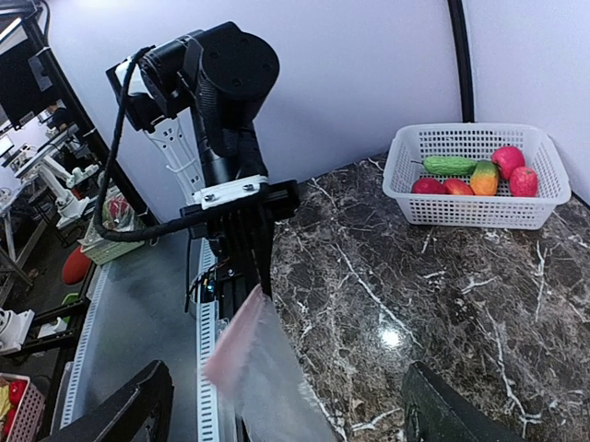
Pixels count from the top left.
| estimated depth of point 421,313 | 45.0 cm |
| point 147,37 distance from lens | 59.4 cm |
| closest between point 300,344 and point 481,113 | point 300,344 |
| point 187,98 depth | 27.0 cm |
